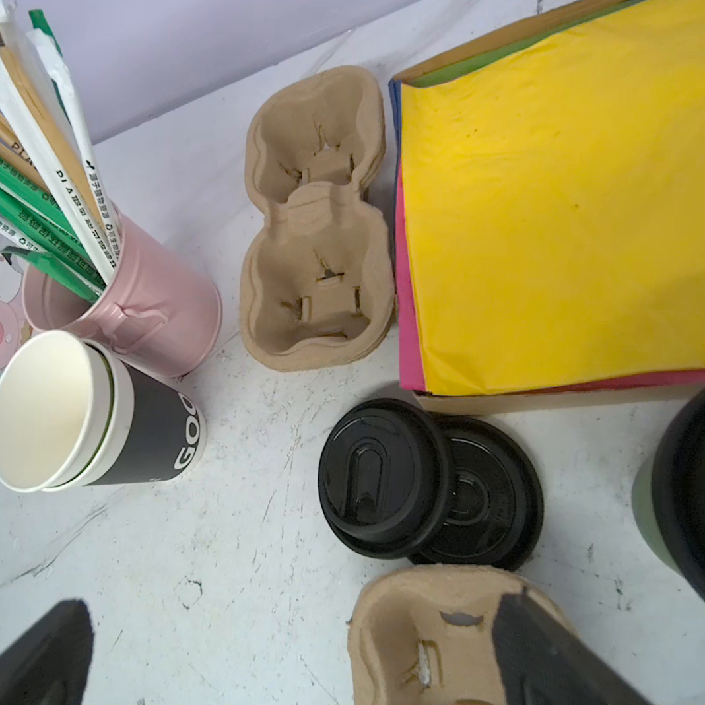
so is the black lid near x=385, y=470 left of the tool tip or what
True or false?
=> false
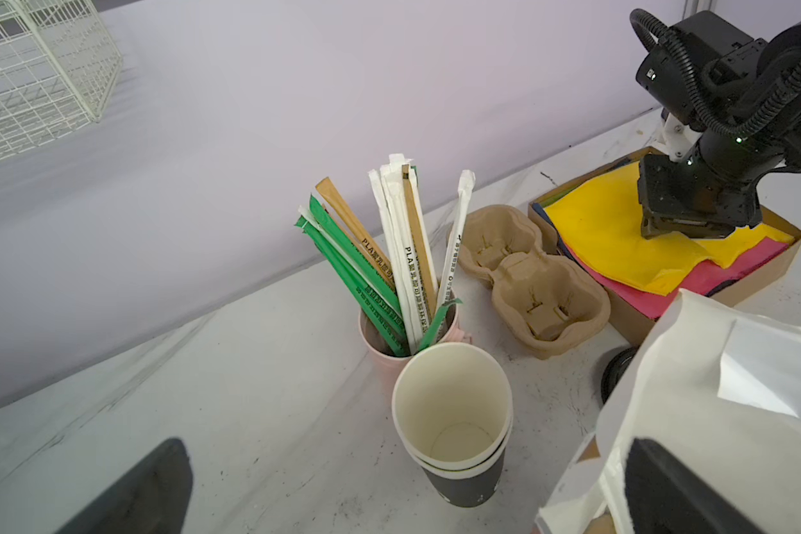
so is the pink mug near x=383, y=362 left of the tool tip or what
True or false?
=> true
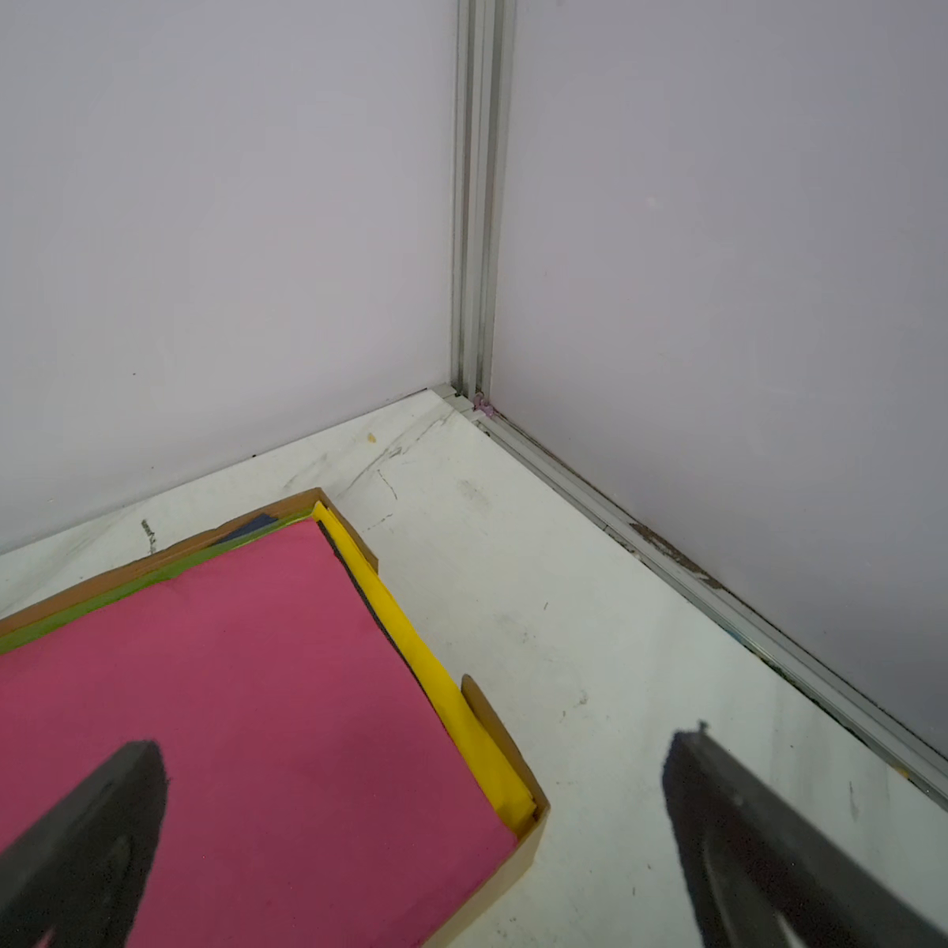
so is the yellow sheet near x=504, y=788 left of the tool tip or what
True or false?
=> false
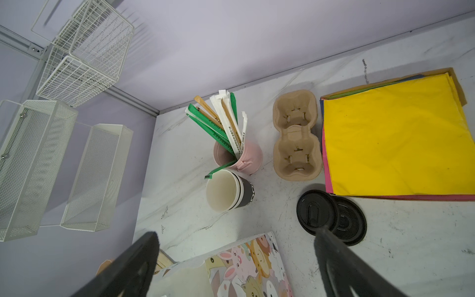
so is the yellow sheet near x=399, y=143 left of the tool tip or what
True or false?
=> false
